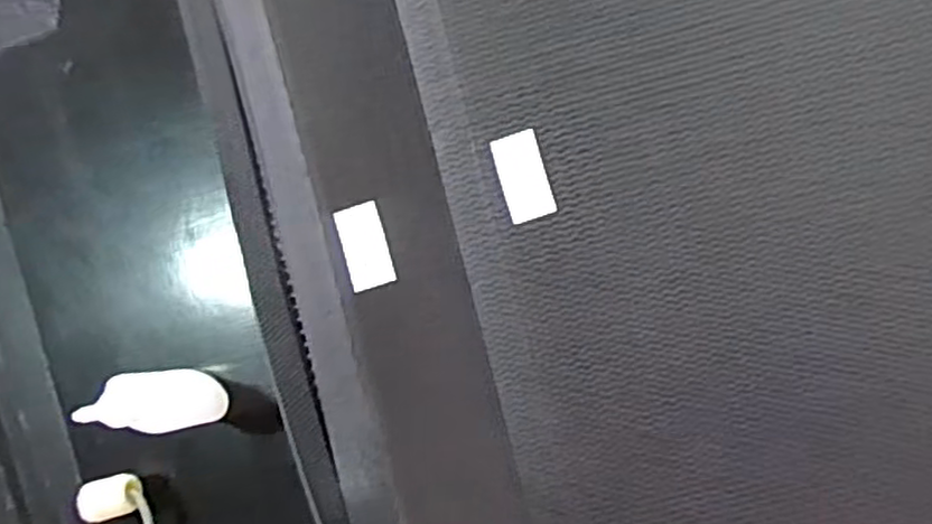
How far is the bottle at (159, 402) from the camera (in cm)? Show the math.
Opposite edges: (71, 413), (230, 400)
Physical size ≈ 9.3 cm
Size in the image = √((230 − 71)² + (413 − 400)²) = 160 px
Focal length ≈ 790 px
Distance = focal length × physical size ÷ size in the image = 790 × 9.3 ÷ 160 = 45.9 cm
